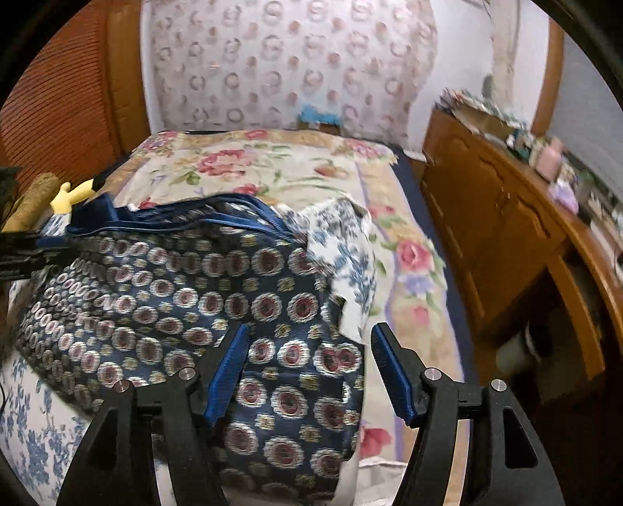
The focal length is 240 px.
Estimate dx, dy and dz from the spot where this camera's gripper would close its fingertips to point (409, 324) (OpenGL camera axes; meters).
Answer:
(0.239, -0.101, -0.406)

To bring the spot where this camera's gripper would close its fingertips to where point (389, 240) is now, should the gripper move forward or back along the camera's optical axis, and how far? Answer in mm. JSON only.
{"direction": "forward", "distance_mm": 576}

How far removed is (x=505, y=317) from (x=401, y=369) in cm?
121.4

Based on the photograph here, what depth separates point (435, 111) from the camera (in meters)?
1.390

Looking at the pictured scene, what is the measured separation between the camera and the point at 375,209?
0.802 meters

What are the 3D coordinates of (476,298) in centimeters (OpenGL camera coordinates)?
(85.0, -15.9, -101.8)

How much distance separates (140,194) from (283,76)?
54.78 inches

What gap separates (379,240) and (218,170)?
710 mm

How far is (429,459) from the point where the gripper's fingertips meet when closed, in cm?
9.4

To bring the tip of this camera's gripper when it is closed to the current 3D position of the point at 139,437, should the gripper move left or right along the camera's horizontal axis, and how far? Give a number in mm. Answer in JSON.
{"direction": "left", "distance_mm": 52}

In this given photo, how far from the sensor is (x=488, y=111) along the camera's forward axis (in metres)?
0.846

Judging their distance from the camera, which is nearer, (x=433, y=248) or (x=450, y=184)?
(x=433, y=248)

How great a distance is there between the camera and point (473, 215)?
1.062 metres

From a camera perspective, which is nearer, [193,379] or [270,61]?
[193,379]

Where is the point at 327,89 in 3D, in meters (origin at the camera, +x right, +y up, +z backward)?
(0.134, 1.336, -1.461)

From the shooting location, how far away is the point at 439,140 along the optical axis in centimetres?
139.6

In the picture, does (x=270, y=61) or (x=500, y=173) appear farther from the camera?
(x=270, y=61)

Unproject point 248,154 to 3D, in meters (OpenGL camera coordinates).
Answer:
(-0.284, 0.523, -1.016)

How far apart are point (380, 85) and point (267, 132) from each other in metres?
0.986

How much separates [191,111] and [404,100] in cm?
175.3

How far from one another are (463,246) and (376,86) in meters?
1.292

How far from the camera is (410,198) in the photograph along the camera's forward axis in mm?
893

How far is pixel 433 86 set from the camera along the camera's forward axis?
1288mm

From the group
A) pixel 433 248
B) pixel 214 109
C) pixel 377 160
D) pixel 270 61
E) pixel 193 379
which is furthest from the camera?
pixel 214 109

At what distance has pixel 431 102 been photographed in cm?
140.1

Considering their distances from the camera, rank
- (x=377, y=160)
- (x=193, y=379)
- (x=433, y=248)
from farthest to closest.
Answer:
(x=377, y=160) → (x=433, y=248) → (x=193, y=379)

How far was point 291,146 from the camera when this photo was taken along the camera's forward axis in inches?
42.57
